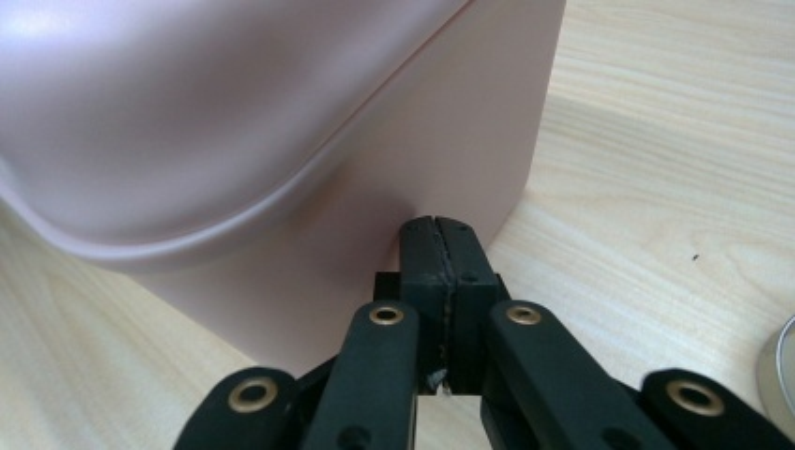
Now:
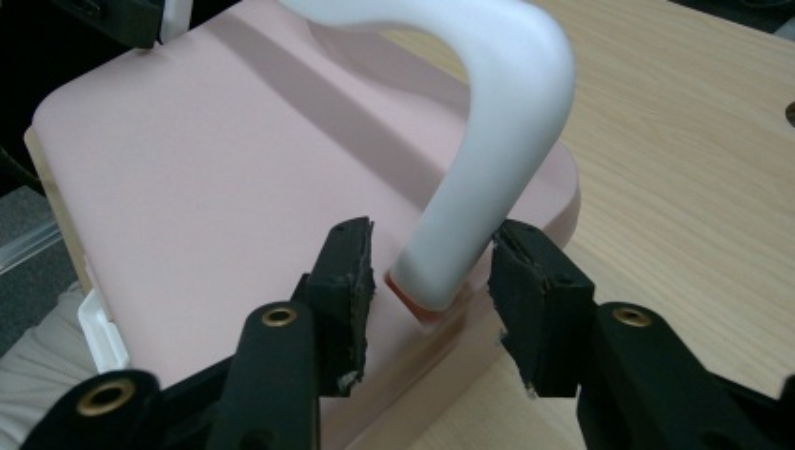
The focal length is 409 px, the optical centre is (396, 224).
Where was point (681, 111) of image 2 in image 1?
out of view
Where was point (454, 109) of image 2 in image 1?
out of view
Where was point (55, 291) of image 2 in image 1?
out of view
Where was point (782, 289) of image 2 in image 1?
[785, 123]
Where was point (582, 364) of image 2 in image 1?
on the gripper
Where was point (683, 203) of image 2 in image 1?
[649, 68]
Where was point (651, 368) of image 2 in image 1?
on the gripper
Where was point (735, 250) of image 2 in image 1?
[720, 98]
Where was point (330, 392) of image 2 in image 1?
on the gripper
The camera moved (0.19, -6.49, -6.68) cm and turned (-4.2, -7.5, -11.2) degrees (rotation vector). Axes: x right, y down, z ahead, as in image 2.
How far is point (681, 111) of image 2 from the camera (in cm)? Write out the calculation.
Same point in image 1: out of view, so can't triangulate
Estimated depth ≈ 34.0 cm
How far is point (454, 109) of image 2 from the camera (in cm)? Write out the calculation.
Same point in image 1: out of view, so can't triangulate
Estimated depth ≈ 17.9 cm
